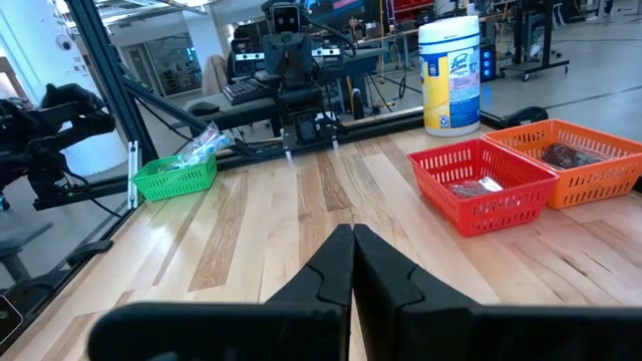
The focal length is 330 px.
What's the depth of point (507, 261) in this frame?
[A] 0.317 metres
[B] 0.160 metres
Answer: [A]
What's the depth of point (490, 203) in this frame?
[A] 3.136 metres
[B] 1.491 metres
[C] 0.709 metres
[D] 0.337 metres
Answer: [D]
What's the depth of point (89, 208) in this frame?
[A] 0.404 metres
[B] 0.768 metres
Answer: [B]
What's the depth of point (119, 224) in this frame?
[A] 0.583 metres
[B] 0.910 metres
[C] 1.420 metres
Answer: [A]
